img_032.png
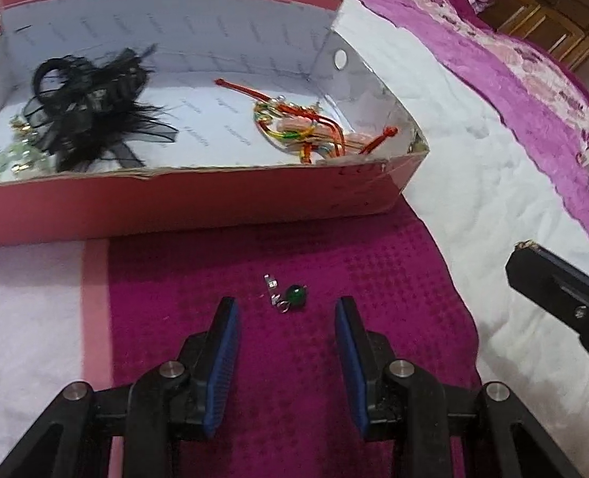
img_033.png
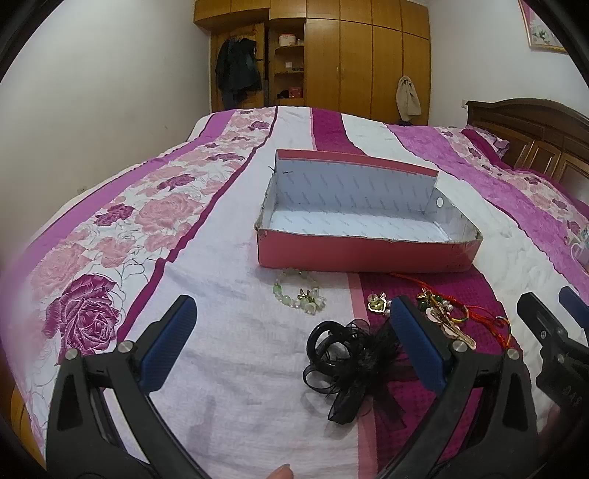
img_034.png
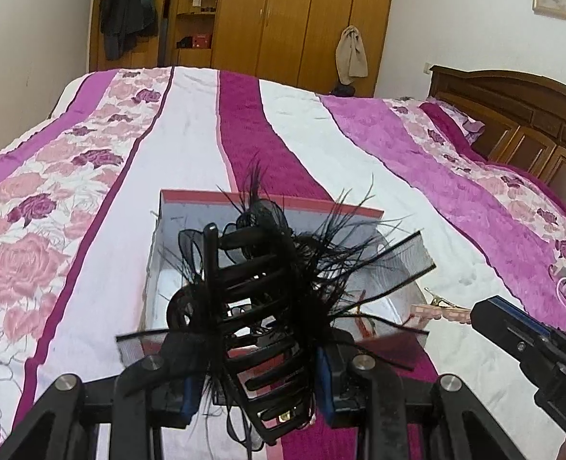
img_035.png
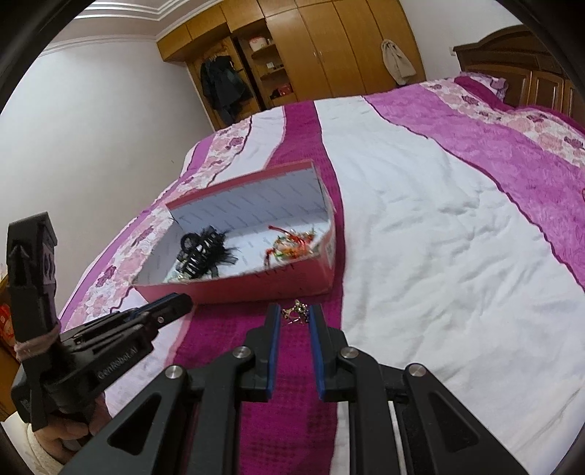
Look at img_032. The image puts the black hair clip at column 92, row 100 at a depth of 136 mm.
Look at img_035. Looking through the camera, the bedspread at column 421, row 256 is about 201 mm away.
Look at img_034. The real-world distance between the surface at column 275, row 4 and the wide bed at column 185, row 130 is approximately 2107 mm.
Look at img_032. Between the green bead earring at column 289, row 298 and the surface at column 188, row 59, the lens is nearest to the green bead earring at column 289, row 298.
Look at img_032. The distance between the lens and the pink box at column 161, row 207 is 125 mm.
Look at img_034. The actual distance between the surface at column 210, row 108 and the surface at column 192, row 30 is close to 2119 mm.
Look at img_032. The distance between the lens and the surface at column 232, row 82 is 236 mm.
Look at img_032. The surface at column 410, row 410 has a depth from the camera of 63 mm.
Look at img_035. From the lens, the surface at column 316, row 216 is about 327 mm away.
